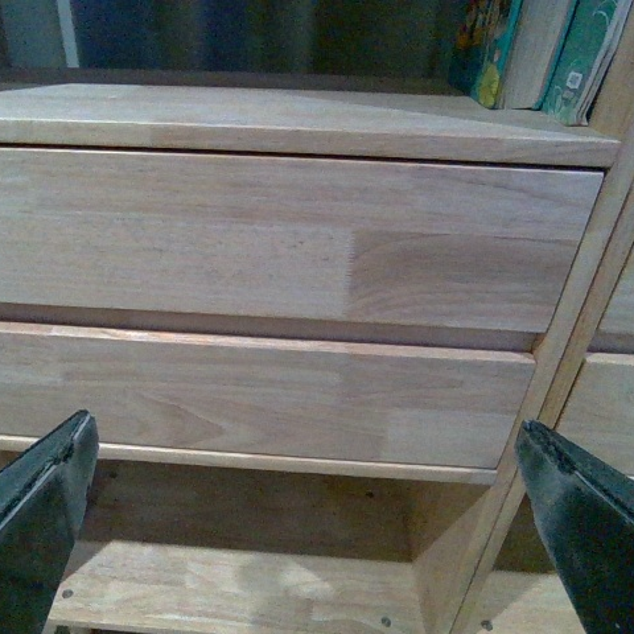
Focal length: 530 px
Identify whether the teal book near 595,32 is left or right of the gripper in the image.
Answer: right
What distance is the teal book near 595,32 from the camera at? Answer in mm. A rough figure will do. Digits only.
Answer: 364
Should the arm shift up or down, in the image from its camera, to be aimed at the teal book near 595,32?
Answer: up
